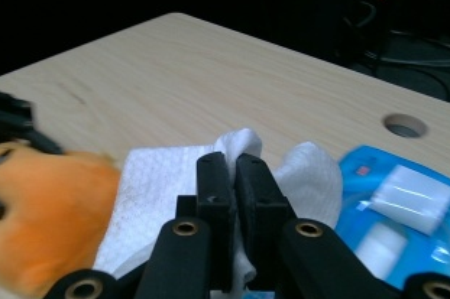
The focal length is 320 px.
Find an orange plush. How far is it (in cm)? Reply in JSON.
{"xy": [26, 247], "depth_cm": 20.5}
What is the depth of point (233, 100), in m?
0.435
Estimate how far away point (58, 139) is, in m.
0.399
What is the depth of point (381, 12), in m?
1.576
